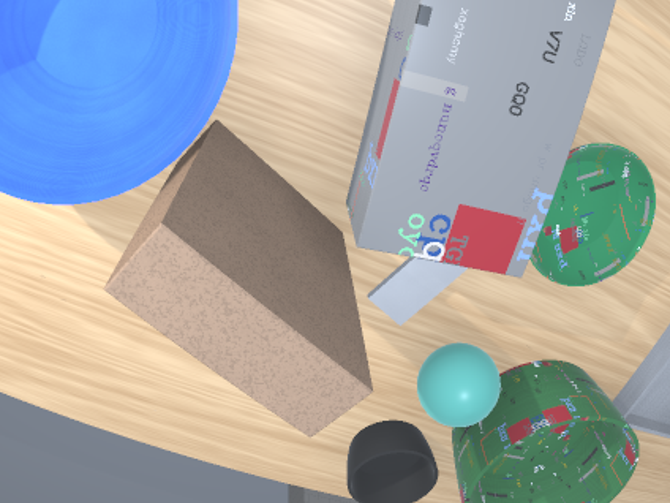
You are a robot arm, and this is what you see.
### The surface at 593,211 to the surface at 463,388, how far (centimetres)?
~14cm.

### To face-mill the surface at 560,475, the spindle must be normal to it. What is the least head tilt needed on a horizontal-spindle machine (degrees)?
~6 deg.

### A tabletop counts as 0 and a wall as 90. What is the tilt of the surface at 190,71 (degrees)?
~50 deg.

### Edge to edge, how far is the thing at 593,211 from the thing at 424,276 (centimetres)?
~4cm.

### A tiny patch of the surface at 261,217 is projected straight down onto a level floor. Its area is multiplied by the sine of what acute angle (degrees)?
~0 deg.

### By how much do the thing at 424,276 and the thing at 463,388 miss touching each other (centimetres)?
~3cm.

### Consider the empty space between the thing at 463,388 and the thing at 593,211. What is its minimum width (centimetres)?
~6cm.

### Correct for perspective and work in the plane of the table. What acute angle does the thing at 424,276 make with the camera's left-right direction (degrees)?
~45 deg.

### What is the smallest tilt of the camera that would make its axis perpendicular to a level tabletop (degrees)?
~27 deg.

